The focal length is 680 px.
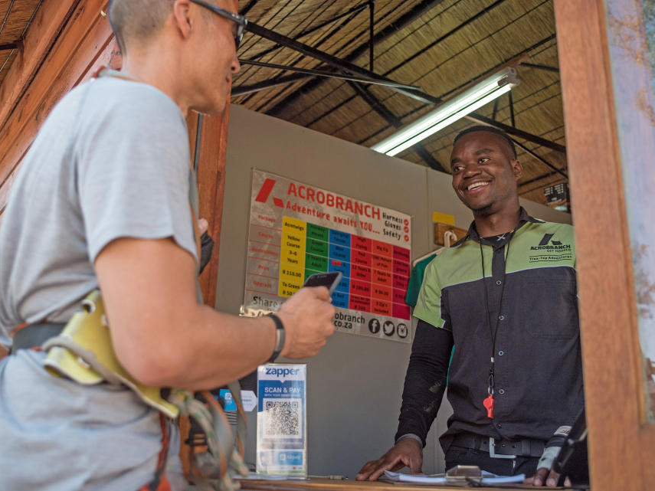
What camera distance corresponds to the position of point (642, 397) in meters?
0.97

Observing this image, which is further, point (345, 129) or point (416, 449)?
point (345, 129)

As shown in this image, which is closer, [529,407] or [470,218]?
[529,407]

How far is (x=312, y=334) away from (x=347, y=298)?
1961 mm

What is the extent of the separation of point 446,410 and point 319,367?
795 millimetres

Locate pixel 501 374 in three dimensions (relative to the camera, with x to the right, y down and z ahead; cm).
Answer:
(55, 41, 215)

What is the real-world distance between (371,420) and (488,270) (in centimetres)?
105

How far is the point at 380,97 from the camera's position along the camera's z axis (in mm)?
5553

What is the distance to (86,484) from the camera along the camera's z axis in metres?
0.88

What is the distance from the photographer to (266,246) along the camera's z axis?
2839 mm

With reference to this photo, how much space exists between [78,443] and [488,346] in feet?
5.24

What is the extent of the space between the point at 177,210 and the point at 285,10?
11.3 ft

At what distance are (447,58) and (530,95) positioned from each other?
863 mm

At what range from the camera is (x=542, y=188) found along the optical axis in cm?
654

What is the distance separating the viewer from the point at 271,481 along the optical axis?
1.47 meters

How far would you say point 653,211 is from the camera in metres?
1.07

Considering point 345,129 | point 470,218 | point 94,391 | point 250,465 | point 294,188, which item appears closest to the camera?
point 94,391

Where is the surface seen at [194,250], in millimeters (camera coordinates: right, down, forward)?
(-181, 7, 919)

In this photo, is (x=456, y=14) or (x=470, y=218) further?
(x=456, y=14)

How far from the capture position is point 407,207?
343cm

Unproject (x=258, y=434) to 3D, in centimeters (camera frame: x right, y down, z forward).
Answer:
(-18, 49, 175)

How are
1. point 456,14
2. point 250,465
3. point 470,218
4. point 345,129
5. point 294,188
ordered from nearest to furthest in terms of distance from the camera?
point 250,465, point 294,188, point 470,218, point 456,14, point 345,129

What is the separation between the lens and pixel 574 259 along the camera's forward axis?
221 cm
